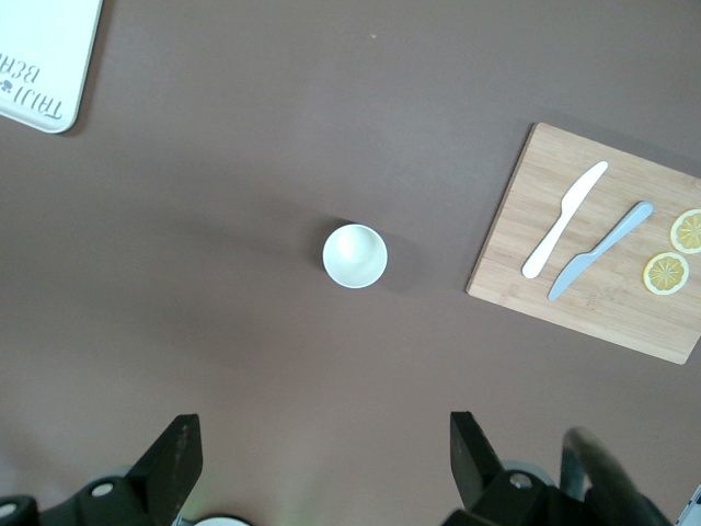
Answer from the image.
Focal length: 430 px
Question: What's the distance from my viewpoint to point (685,204)? Round it. Answer in a sentence.
Answer: From the lens, point (685,204) is about 55 centimeters away.

Question: Kindly provide the distance between point (422,204) and point (414,433). Round it. Answer in a sentence.
Answer: The distance from point (422,204) to point (414,433) is 34 centimeters.

Question: camera to point (310,143) distance pls
Round it. Answer in a sentence.
Answer: The z-distance from the camera to point (310,143) is 55 centimeters.

Question: How far from the camera would you say point (422,204) is? Round it. Answer in a sentence.
Answer: The camera's distance to point (422,204) comes out to 56 centimeters.

Question: Tell me the distance from the viewpoint to point (93,288). Round it. Answer in a sentence.
Answer: The estimated depth of point (93,288) from the camera is 60 centimeters.

